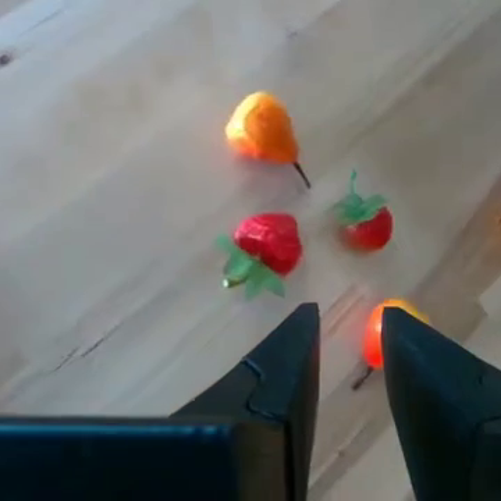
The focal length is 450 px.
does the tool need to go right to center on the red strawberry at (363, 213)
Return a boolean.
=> True
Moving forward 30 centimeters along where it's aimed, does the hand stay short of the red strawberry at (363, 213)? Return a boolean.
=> False
